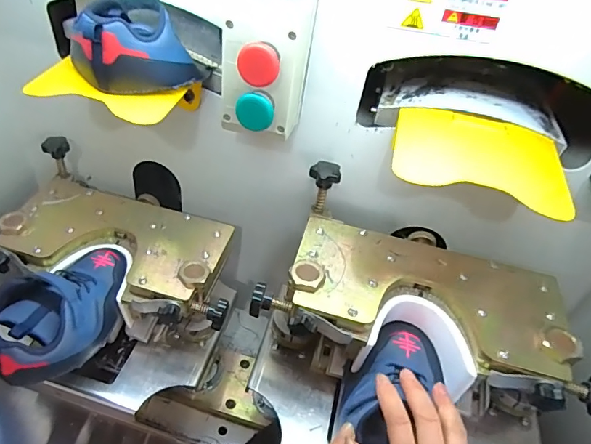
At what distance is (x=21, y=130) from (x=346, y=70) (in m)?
0.485

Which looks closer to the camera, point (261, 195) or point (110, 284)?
point (110, 284)

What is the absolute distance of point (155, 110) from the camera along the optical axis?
0.440 meters

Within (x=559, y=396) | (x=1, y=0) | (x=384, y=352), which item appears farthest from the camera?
(x=1, y=0)

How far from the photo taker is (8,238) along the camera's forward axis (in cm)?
50.1

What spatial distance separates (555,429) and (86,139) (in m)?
0.729

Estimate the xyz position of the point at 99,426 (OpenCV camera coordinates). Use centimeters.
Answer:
(-35.8, 37.5, 73.2)

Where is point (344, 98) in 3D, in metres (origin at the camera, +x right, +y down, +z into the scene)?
(0.051, -0.133, 0.488)

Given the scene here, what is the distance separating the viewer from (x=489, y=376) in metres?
0.424

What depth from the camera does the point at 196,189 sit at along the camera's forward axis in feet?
2.024

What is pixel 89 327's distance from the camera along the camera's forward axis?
431 mm

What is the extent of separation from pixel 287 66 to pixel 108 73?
17.0cm

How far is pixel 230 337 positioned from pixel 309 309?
1.092 ft

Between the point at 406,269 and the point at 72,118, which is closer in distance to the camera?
the point at 406,269

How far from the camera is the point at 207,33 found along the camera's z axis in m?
0.492

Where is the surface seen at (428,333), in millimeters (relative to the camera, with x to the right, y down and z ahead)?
(146, 126, 495)

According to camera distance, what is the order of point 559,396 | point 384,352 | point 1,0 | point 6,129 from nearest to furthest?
1. point 559,396
2. point 384,352
3. point 1,0
4. point 6,129

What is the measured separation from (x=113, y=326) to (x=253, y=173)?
267 mm

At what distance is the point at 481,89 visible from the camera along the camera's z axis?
520 millimetres

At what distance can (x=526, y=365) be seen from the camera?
1.385ft

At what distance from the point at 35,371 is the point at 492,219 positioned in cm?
54.3

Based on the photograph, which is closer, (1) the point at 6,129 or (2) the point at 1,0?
(2) the point at 1,0

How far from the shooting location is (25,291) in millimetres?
431
